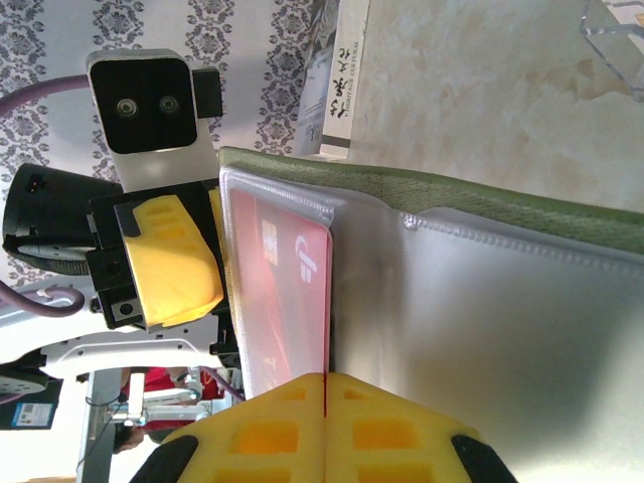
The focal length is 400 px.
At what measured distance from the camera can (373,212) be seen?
97mm

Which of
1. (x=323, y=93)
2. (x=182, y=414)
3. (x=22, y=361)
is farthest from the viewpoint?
(x=182, y=414)

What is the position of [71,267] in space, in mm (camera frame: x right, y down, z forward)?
(-163, 14, 256)

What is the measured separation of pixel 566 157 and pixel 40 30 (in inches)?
28.29

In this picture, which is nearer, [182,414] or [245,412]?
[245,412]

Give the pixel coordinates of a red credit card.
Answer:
(282, 292)

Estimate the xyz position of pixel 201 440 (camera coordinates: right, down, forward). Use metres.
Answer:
(-0.019, 0.031, 0.063)

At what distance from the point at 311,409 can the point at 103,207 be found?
0.498 feet

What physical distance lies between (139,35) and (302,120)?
0.938ft

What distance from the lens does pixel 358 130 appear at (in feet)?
1.674

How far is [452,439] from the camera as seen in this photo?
63 millimetres

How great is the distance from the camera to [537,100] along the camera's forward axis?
0.232 metres

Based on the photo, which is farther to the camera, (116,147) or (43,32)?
(43,32)

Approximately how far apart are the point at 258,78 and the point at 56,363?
52.1 cm

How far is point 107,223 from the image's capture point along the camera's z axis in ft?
0.590

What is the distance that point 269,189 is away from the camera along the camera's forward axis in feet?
0.395

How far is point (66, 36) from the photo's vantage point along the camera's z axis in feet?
1.948

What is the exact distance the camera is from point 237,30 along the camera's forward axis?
64.8 cm
